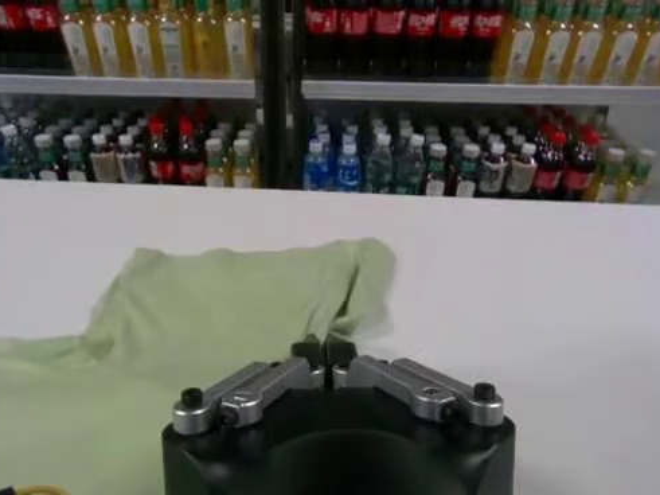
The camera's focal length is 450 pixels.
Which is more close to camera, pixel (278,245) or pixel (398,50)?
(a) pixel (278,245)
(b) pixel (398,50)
(a)
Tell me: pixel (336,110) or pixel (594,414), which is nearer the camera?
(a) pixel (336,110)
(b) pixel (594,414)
(b)
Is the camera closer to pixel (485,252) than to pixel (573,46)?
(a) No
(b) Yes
(b)
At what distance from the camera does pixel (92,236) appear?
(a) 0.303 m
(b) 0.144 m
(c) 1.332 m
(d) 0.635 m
(a)
